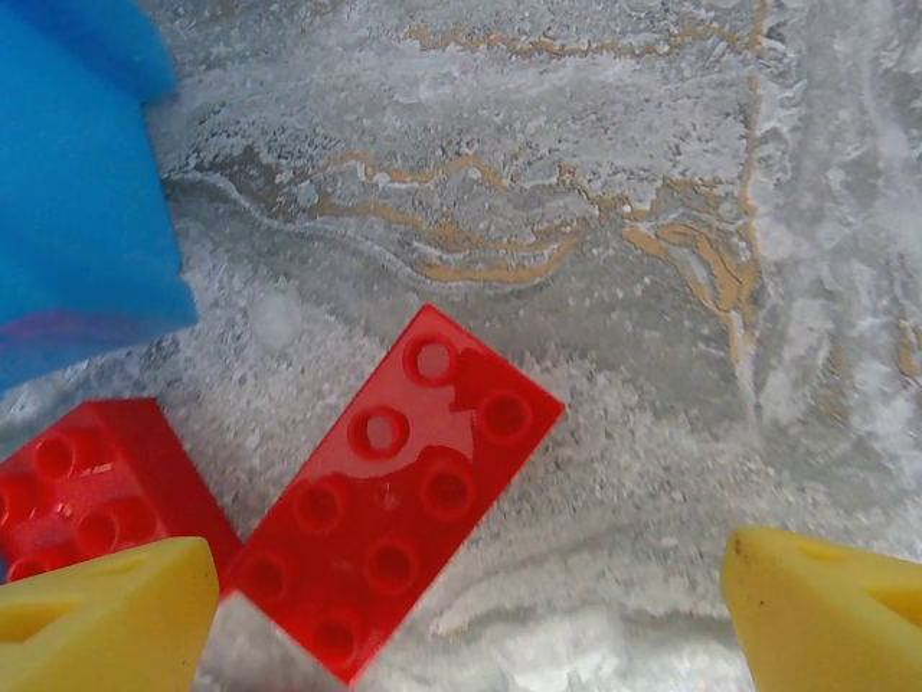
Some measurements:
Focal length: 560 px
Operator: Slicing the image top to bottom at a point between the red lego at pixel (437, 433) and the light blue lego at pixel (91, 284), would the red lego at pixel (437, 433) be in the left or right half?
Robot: Right
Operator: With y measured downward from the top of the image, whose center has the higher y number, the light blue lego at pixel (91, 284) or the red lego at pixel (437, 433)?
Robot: The red lego
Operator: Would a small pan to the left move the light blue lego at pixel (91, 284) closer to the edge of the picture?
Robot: No
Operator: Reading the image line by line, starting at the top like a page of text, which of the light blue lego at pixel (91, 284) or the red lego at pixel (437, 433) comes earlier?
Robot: The light blue lego
